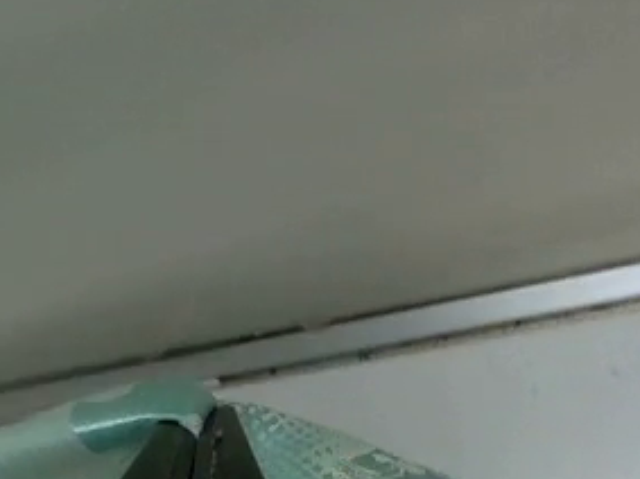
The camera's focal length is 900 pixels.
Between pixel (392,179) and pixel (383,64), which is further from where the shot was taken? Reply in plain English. Pixel (392,179) is deeper.
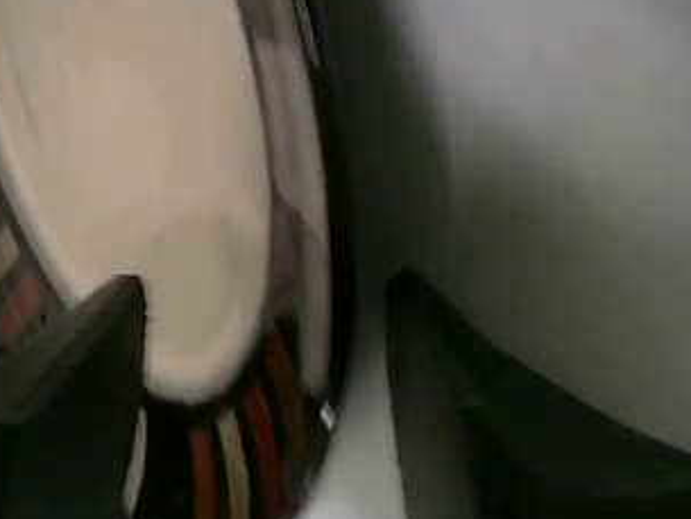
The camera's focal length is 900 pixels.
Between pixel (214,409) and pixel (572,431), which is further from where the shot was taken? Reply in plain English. Pixel (214,409) is deeper.
